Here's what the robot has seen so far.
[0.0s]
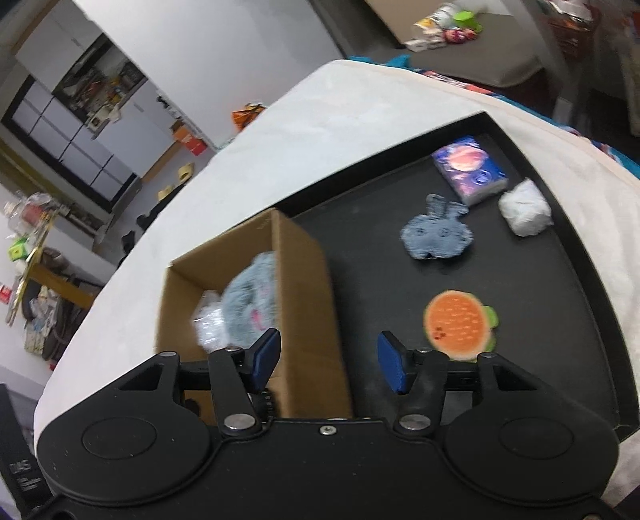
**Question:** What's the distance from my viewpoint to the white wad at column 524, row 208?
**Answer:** 0.211 m

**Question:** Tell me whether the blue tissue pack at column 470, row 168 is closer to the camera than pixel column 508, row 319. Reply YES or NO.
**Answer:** NO

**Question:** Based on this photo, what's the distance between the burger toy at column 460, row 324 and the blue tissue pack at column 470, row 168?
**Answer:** 0.155 m

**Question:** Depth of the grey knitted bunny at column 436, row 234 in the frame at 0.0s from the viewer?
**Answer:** 0.250 m

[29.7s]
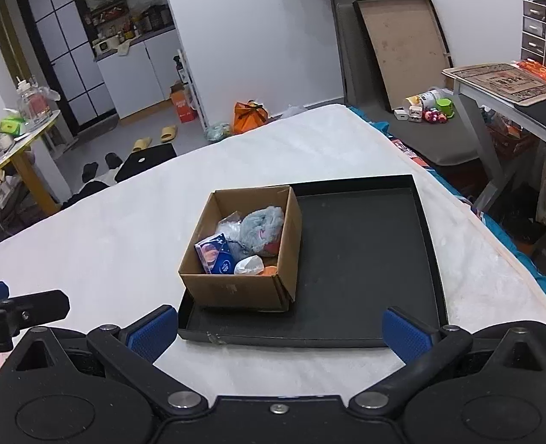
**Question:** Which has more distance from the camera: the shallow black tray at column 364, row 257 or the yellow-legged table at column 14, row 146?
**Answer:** The yellow-legged table

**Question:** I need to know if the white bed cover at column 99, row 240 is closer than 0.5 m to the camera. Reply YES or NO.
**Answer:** NO

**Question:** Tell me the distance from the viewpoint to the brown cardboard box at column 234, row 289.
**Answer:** 0.431 m

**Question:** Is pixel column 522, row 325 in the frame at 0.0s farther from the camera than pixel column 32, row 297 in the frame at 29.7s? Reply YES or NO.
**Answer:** YES

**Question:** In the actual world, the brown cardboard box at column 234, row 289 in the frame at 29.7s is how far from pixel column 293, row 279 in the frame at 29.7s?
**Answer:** 0.094 m

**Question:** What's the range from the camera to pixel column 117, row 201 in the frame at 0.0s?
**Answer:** 2.695 m

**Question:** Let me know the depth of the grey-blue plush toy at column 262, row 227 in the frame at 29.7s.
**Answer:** 0.524 m

